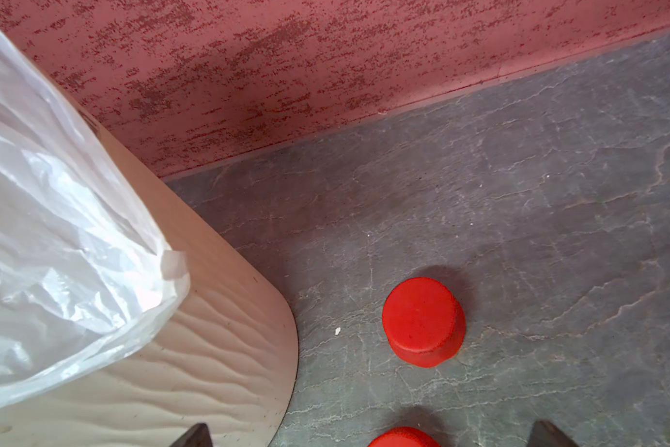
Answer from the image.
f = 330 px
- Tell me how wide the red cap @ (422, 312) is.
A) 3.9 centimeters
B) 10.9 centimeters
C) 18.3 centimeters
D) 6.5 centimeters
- D
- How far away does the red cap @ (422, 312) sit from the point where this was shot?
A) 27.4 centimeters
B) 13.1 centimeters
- A
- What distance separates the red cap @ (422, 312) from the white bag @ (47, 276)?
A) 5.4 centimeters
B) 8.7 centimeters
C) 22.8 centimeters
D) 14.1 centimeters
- C
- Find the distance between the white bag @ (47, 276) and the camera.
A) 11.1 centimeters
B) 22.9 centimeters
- A
